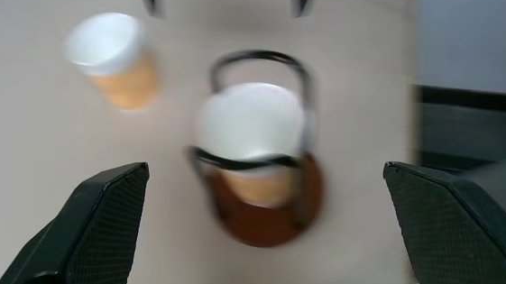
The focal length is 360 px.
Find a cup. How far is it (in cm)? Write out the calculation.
Location: (108, 62)
Edge pixels: (83, 20), (158, 92)
Size in the image = √((158 − 83)² + (92 − 20)²) = 104 px
Actual size ≈ 10.4 cm
Depth = focal length × actual size / size in the image = 360 × 10.4 / 104 = 36.0 cm
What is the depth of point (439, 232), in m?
0.08
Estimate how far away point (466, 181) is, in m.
0.08
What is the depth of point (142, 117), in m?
0.38
